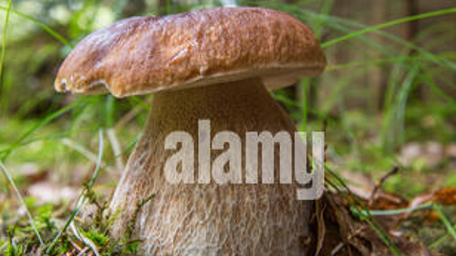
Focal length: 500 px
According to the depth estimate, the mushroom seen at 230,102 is 0.233 m from the camera.
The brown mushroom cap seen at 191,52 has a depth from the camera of 0.186 m.
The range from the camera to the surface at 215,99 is 0.233 m.
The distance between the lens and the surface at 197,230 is 0.221 m.
